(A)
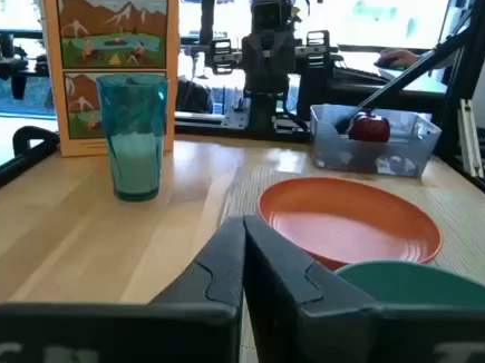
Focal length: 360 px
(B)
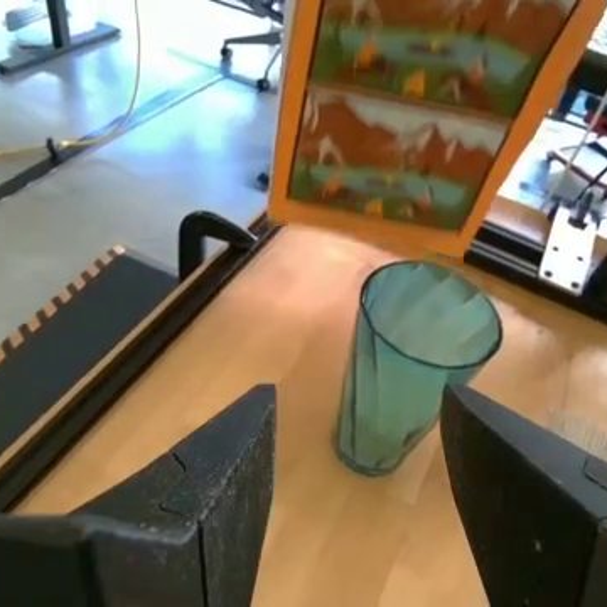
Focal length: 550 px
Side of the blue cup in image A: left.
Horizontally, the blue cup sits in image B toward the right.
